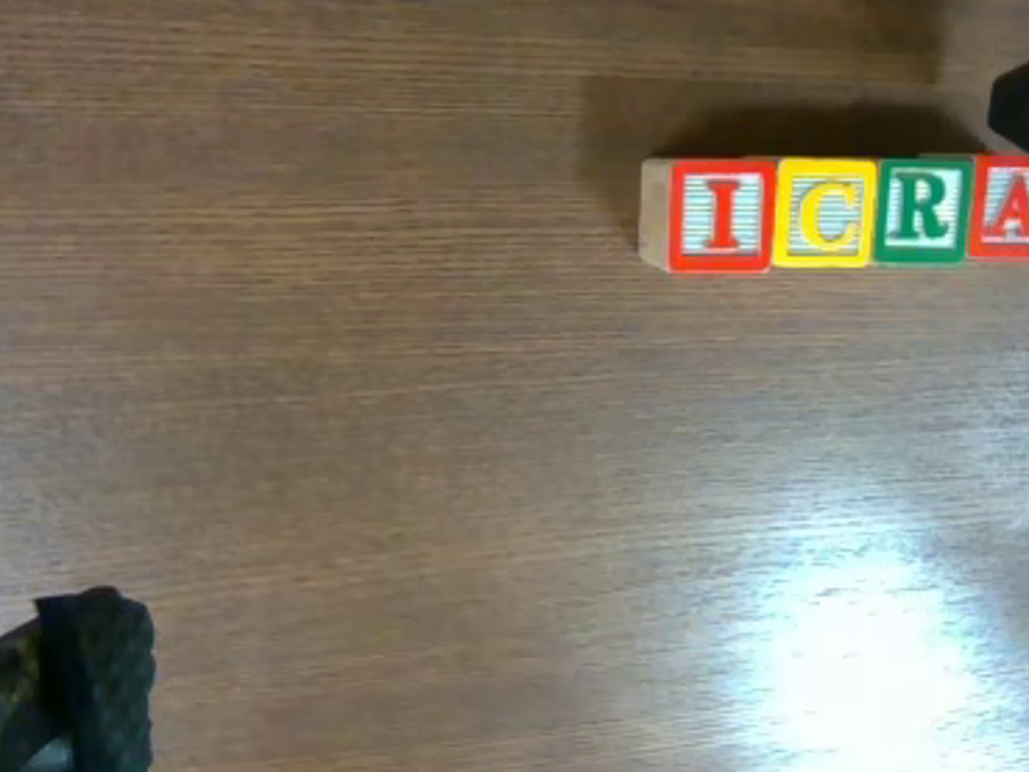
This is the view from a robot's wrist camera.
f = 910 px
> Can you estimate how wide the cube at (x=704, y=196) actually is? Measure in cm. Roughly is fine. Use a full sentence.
Width-wise, the cube at (x=704, y=196) comes in at 4 centimeters.
